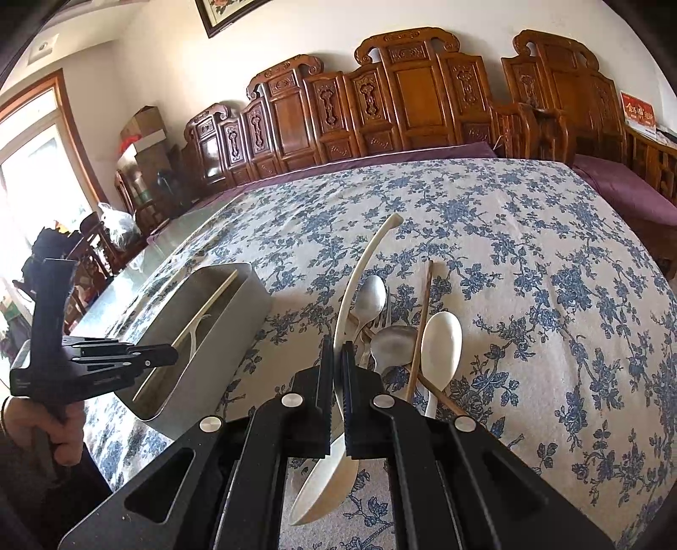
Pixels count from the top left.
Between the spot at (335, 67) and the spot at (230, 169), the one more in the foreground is the spot at (335, 67).
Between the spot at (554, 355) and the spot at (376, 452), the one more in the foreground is the spot at (376, 452).
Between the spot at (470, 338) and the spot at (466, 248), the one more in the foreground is the spot at (470, 338).
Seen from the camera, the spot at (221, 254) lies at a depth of 47.1 cm.
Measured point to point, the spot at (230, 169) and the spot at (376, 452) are 185.7 cm apart.
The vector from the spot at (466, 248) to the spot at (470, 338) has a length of 13.0 cm.
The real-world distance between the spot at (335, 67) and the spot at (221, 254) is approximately 124.0 cm.
